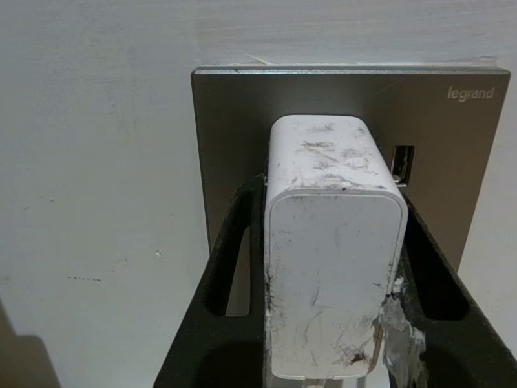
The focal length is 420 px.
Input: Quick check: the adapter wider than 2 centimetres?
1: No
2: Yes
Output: 2: Yes
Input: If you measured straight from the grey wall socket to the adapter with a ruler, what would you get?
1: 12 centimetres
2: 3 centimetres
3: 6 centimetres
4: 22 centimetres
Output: 3: 6 centimetres
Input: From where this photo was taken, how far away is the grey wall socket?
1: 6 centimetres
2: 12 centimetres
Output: 2: 12 centimetres
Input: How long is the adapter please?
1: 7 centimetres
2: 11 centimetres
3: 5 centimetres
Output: 1: 7 centimetres
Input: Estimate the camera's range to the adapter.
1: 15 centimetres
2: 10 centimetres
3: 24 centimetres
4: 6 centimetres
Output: 2: 10 centimetres
